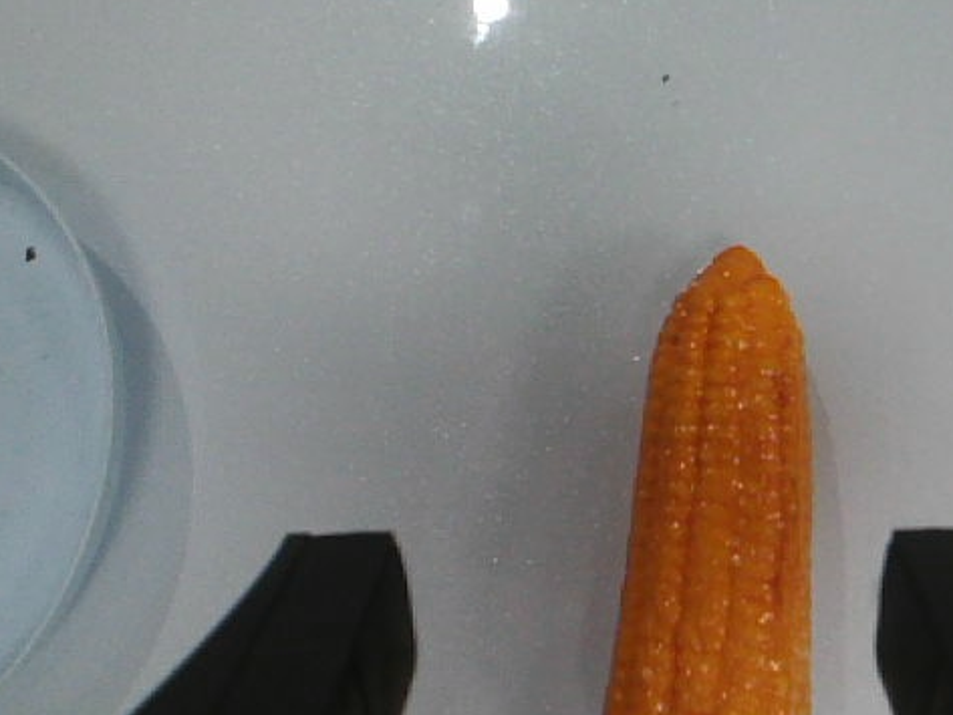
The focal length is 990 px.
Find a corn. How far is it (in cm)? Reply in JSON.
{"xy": [712, 556], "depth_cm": 21.5}
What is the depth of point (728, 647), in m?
0.209
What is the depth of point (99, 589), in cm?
26.7
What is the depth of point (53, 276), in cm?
28.3
